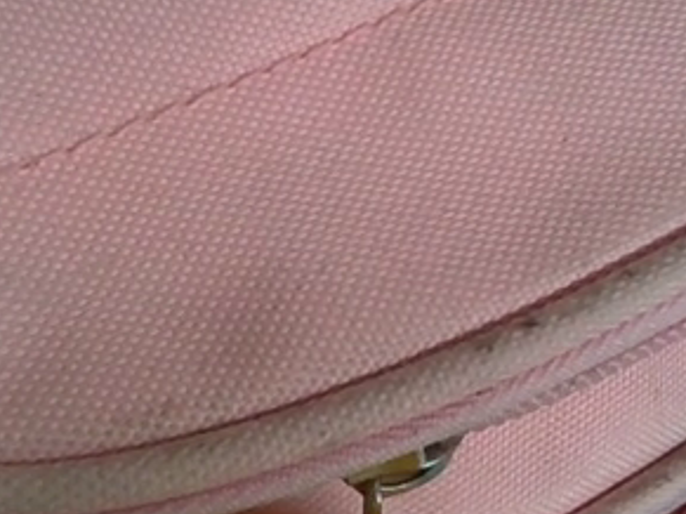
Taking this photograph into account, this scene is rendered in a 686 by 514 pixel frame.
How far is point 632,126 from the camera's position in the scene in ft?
0.28

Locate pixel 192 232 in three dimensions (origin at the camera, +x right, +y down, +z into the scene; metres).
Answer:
(-0.013, -0.002, 0.078)

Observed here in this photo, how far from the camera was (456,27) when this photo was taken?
0.08 meters

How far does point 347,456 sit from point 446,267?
0.02m

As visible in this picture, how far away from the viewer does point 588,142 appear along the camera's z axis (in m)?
0.09

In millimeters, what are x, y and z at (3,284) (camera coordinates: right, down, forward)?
(-27, 2, 73)

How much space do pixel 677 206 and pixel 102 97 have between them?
53 millimetres

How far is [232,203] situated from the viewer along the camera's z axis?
79mm

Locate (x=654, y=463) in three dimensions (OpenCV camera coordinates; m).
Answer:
(0.038, 0.025, 0.113)

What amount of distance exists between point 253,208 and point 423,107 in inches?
0.70

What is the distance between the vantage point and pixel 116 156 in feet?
0.25

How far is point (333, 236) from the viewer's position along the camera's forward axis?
0.08 metres

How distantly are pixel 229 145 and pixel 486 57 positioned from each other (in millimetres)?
25

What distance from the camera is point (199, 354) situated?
3.06 inches

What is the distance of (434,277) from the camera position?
0.08 meters

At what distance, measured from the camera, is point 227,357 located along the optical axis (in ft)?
0.26

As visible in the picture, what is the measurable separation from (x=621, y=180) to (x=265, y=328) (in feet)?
0.12

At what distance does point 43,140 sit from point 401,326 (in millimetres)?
33
